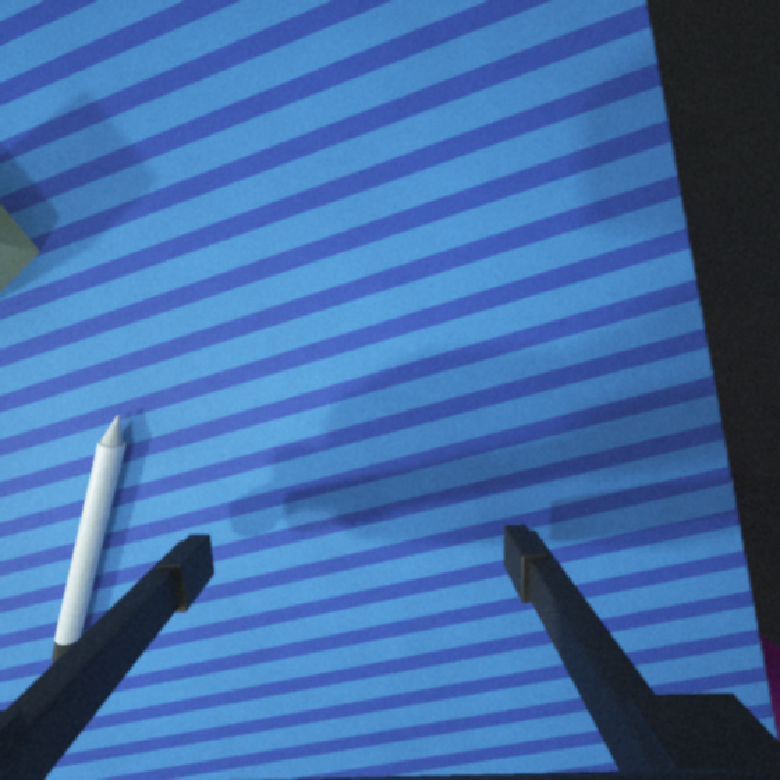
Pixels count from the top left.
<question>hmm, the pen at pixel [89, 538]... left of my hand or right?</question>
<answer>left</answer>
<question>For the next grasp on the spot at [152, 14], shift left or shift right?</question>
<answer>left</answer>
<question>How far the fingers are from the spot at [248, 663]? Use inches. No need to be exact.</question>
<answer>4 in</answer>
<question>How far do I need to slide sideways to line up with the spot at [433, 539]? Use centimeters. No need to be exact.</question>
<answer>3 cm right</answer>
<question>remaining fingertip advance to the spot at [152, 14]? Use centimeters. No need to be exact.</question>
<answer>2 cm</answer>
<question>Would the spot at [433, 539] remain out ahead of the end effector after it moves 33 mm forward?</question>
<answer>no</answer>
